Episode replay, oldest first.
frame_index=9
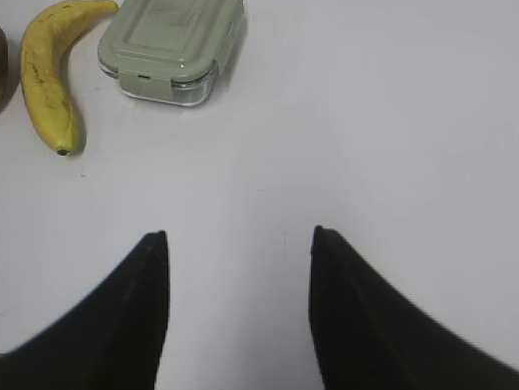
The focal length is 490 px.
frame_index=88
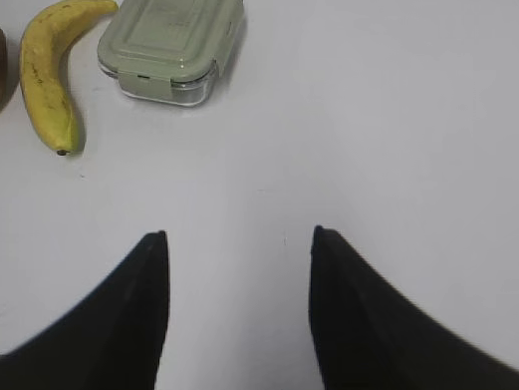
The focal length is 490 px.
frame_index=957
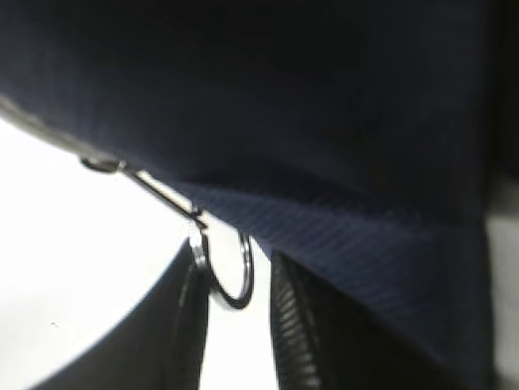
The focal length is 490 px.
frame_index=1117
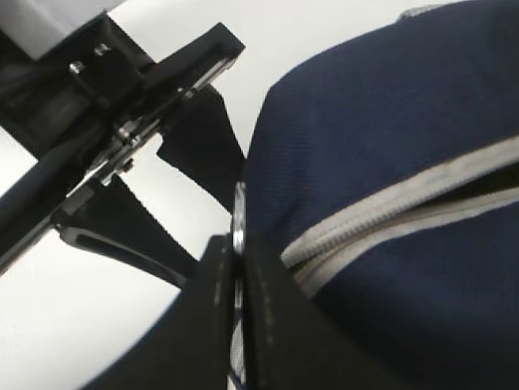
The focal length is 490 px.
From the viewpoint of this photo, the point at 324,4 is 546 mm away.
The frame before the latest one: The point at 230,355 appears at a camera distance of 172 mm.
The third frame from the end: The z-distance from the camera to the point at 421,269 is 373 mm.
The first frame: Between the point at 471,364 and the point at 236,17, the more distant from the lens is the point at 236,17.
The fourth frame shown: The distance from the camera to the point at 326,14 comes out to 536 mm.
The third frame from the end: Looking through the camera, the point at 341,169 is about 419 mm away.
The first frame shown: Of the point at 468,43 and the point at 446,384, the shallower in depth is the point at 446,384.
